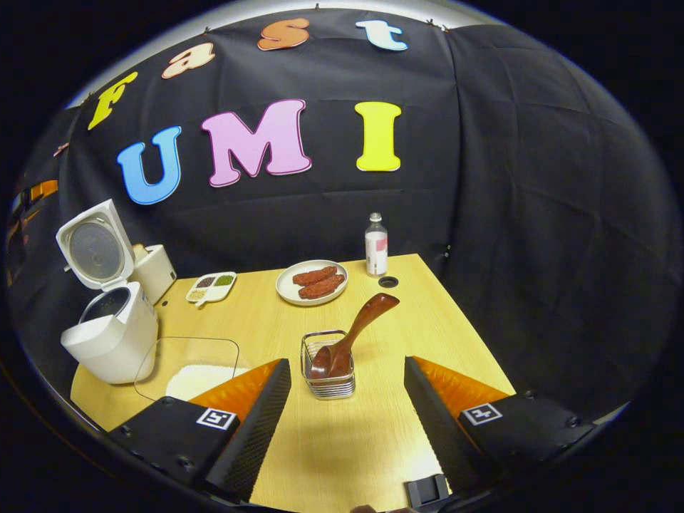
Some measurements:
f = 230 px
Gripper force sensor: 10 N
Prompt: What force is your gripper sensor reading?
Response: My gripper force sensor is reading 10 N.

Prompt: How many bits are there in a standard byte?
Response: Eight bits

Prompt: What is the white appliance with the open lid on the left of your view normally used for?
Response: It looks like a rice cooker, which is normally used for cooking rice.

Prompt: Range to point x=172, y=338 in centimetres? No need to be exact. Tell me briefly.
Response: It's roughly 44 centimetres from the lens.

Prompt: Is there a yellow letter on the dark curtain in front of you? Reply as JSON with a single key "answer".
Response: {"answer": "yes"}

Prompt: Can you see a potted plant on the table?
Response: No, there isn't one.

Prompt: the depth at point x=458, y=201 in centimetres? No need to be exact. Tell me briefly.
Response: The camera is 82 centimetres from point x=458, y=201.

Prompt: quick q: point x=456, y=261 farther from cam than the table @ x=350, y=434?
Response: yes

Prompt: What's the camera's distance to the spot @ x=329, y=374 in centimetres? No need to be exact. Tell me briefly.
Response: 28 centimetres or so.

